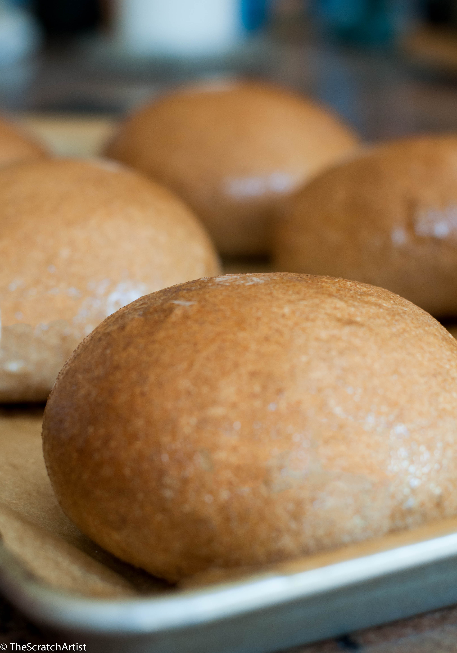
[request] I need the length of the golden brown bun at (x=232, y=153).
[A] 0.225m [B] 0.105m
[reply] B
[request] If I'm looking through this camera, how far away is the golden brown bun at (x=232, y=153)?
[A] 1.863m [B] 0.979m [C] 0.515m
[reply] C
